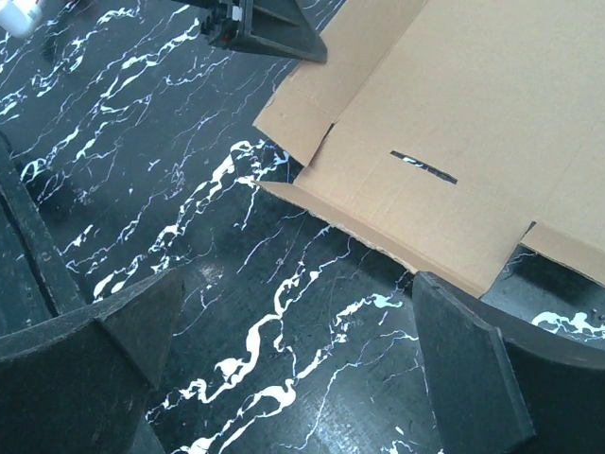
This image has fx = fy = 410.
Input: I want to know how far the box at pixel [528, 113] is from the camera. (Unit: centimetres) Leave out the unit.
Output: 31.3
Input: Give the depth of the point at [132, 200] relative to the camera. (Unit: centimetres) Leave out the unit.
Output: 41.4
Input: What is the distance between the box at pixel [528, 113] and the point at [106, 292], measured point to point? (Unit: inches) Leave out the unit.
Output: 15.6
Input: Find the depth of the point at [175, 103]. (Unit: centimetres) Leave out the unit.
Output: 44.5
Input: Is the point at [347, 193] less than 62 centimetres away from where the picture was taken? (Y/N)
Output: Y
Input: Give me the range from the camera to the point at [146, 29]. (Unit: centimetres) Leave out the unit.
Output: 50.8
